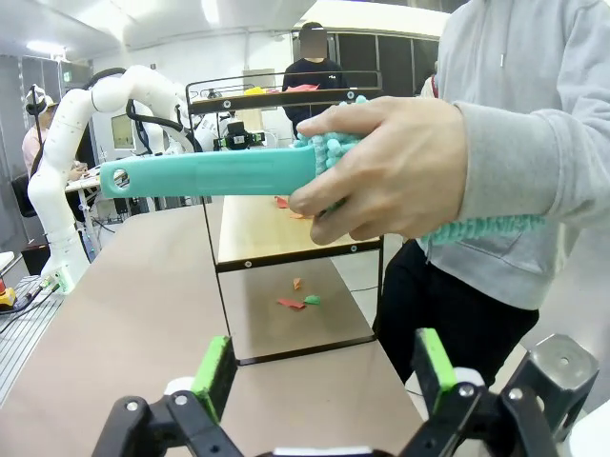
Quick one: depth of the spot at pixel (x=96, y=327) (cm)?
54.0 centimeters

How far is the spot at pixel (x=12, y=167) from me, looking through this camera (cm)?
297.9 centimeters

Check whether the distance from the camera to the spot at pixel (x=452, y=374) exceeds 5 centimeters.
yes

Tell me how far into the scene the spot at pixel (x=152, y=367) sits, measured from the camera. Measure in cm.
45.1 centimeters

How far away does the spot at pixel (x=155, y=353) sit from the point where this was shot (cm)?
48.0 centimeters

